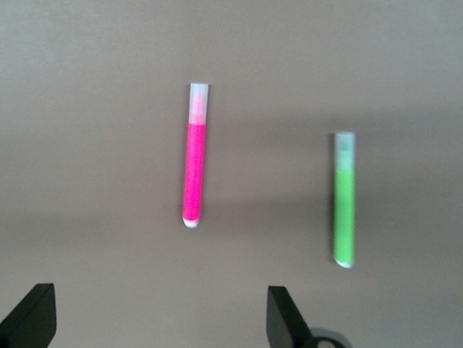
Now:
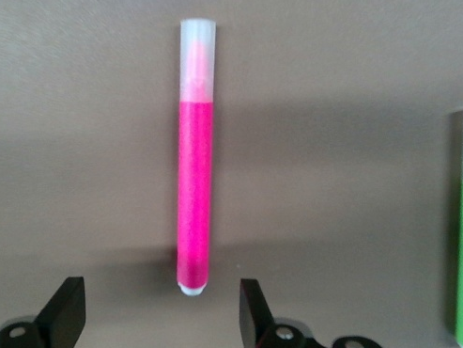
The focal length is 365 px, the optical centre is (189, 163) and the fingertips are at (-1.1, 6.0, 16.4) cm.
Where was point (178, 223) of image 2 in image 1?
[185, 189]
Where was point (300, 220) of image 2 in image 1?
[249, 188]
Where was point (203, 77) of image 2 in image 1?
[201, 112]
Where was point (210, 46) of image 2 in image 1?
[205, 96]
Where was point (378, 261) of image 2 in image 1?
[292, 212]
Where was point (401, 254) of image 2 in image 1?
[304, 209]
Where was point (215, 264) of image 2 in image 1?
[204, 210]
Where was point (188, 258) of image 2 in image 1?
[189, 207]
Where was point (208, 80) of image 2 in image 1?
[203, 113]
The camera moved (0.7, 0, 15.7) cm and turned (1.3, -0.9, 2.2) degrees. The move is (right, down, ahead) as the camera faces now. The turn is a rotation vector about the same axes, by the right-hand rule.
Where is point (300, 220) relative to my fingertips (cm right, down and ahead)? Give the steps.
Same point in image 1: (249, 188)
Lens distortion: small
Without the rotation = (249, 188) rotated by (-1.3, 0.9, -2.2) degrees = (256, 194)
Parallax in x = 256 − 300 = -44 px
Pixels from centre = 256 − 189 = 67 px
Depth = (focal length × move right − pixels from centre × move ahead) / parallax = (365 × 0.7 − 67 × 15.7) / (-44) = (255.5 − 1051.9) / (-44) = -796.4 / (-44) = 18.1 cm
Right of the camera = (x − centre x) × depth / focal length = (300 − 189) × 18.1 / 365 = 5.5 cm
Down from the camera = (y − centre y) × depth / focal length = (220 − 163) × 18.1 / 365 = 2.8 cm
Offset = (right, down, depth) − fingertips = (5.5, 2.8, 18.1) − (-1.1, 6.0, 16.4) = (6.6, -3.2, 1.7) cm
If I closed now, would that point be between the fingertips? no
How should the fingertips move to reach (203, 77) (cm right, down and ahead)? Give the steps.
Same point in image 1: (201, 112)
Lens distortion: small
Without the rotation = (201, 112) rotated by (-1.3, 0.9, -2.2) degrees = (205, 120)
Parallax in y = 120 − 77 = 43 px
Pixels from centre = 120 − 163 = -43 px
Depth = (focal length × move down − pixels from centre × move ahead) / parallax = (365 × 0 − (-43) × 15.7) / 43 = (0 − (-675.1)) / 43 = 675.1 / 43 = 15.7 cm
Right of the camera = (x − centre x) × depth / focal length = (203 − 189) × 15.7 / 365 = 0.6 cm
Down from the camera = (y − centre y) × depth / focal length = (77 − 163) × 15.7 / 365 = -3.7 cm
Offset = (right, down, depth) − fingertips = (0.6, -3.7, 15.7) − (-1.1, 6.0, 16.4) = (1.7, -9.7, -0.7) cm
If I closed now, would that point be between the fingertips? no
